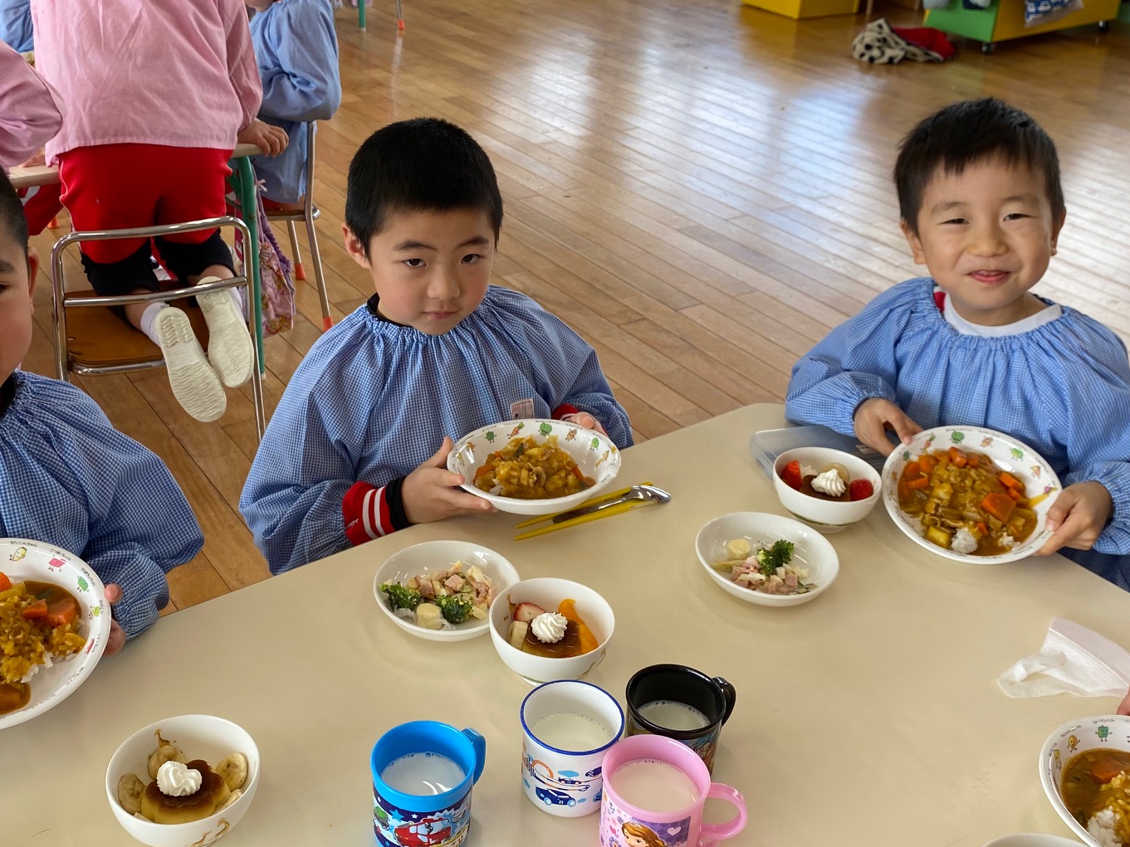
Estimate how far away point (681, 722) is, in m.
0.988
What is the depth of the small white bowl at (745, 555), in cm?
124.5
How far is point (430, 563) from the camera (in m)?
1.200
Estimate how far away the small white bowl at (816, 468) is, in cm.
127.8
